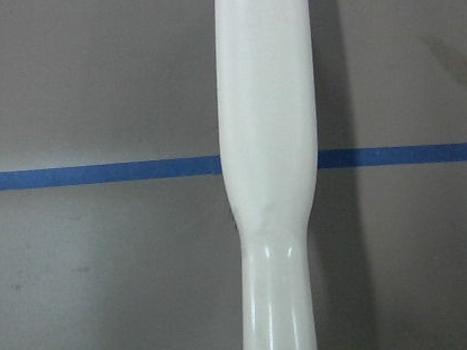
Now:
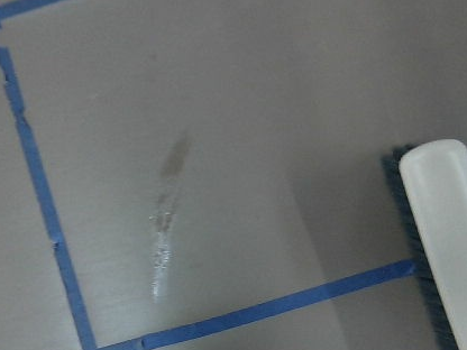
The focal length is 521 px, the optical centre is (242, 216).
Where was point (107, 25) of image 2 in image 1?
out of view
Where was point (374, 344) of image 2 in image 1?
[169, 247]
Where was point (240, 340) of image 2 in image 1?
[13, 208]
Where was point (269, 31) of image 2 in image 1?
out of view
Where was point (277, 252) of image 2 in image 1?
[82, 114]
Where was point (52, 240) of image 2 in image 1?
out of view
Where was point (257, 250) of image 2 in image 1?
[59, 106]
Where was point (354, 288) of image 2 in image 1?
[161, 176]
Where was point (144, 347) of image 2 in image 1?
out of view
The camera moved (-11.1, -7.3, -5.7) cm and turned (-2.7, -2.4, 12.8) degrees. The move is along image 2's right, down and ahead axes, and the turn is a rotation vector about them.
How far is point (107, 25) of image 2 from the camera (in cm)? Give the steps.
Same point in image 1: out of view, so can't triangulate
Depth by eye ≈ 34.7 cm
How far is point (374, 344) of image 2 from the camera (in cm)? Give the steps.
Same point in image 1: (169, 247)
Lens distortion: small
With the camera's turn undone = (169, 247) rotated by (2.7, 2.4, -12.8) degrees = (197, 235)
Parallax in x = 197 − 374 = -177 px
Pixels from centre = 197 − 242 = -45 px
Depth = (focal length × move right − pixels from centre × move ahead) / parallax = (521 × (-11.1) − (-45) × (-5.7)) / (-177) = (-5783.1 − 256.5) / (-177) = -6039.6 / (-177) = 34.1 cm
